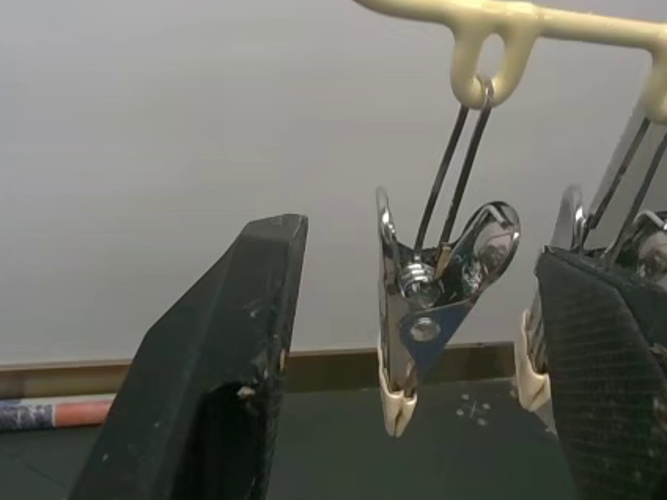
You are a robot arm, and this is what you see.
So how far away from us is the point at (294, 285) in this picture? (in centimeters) 8.4 cm
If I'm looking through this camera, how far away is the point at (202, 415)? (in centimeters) 6.4 cm
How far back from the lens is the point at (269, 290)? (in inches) 2.9 in
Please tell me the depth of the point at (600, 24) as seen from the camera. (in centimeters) 16.2 cm
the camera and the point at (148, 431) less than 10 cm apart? yes
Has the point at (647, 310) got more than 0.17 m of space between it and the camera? no
